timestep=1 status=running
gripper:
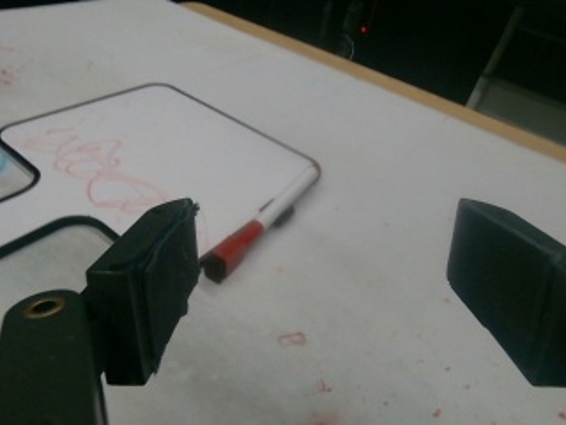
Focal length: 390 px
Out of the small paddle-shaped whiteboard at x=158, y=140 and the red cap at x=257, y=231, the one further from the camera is the small paddle-shaped whiteboard.
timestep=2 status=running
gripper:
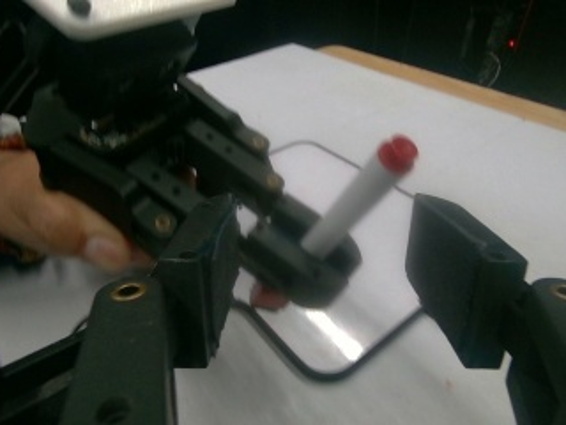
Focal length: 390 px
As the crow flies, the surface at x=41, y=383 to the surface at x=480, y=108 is 0.468 m.
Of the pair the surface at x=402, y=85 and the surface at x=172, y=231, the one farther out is the surface at x=402, y=85.
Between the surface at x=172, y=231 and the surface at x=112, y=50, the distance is 0.066 m.
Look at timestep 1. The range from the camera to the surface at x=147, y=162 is 0.286 m.
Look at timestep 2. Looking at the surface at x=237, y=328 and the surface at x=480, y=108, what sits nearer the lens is the surface at x=237, y=328.
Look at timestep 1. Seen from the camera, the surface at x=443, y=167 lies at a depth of 0.349 m.
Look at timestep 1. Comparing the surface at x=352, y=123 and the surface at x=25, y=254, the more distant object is the surface at x=352, y=123.
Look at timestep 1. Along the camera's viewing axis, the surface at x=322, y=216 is 0.273 m out.
